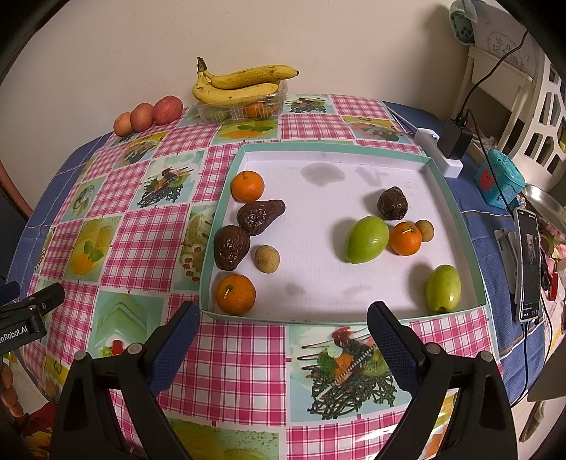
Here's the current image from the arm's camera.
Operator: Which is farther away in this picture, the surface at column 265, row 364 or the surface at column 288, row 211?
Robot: the surface at column 288, row 211
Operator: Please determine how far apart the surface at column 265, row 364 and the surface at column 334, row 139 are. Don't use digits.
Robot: thirty-three centimetres
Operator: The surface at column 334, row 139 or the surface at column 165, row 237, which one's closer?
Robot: the surface at column 165, row 237
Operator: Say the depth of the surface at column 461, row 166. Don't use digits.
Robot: twenty-seven centimetres
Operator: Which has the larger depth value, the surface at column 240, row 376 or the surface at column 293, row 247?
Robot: the surface at column 293, row 247
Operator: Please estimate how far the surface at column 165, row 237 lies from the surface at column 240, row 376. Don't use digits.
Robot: nineteen centimetres
